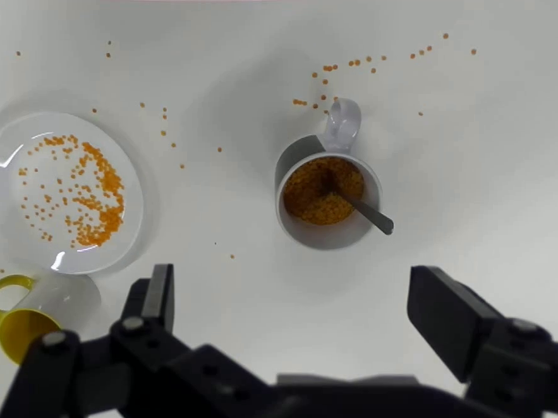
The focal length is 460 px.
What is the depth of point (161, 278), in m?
0.14
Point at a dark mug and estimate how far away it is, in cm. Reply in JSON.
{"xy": [328, 240], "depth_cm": 45.4}
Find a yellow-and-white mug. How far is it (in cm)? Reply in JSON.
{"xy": [68, 302], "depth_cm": 49.7}
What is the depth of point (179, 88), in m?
0.45
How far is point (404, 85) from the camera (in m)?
0.42
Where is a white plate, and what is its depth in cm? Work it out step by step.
Pixel: (7, 218)
Edges: (29, 113), (98, 272)
Apparent size = sqrt((98 - 29)^2 + (272 - 113)^2) = 173 px
Physical size: about 18.6 cm
Distance from the camera = focal length * physical size / apparent size = 460 * 18.6 / 173 = 49.5 cm
